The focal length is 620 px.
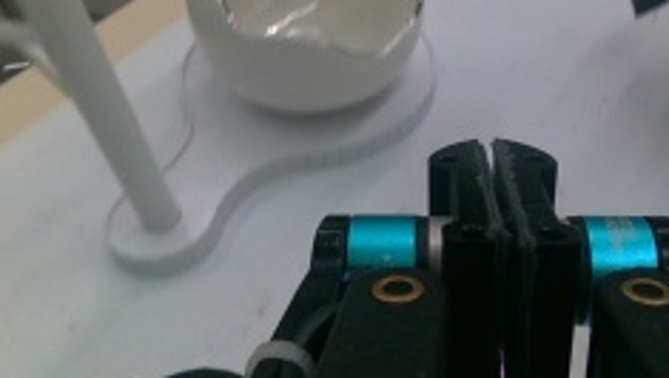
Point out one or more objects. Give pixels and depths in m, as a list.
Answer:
- bowl (308, 1): 0.404 m

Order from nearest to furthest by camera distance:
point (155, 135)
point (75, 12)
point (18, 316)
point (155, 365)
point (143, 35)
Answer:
1. point (75, 12)
2. point (155, 365)
3. point (18, 316)
4. point (155, 135)
5. point (143, 35)

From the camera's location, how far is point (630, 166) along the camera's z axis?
35.6 centimetres

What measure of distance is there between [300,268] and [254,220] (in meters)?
0.043

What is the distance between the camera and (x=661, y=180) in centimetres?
34.6

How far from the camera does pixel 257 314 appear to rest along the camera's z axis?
1.041 feet

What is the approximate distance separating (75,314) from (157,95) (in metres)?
0.154

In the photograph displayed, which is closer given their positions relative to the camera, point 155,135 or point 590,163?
point 590,163

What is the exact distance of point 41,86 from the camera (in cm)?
47.2

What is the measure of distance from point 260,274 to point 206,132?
103mm

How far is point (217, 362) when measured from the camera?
11.95 inches

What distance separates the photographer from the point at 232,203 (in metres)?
0.359

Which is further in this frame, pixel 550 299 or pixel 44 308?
pixel 44 308

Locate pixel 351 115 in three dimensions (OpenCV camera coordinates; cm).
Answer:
(1.2, -4.6, 38.5)

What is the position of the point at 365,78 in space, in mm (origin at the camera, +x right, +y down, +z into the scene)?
(18, -62, 346)

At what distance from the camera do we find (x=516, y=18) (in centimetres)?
46.0

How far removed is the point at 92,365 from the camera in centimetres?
31.0

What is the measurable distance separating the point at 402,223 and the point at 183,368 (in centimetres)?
23.7
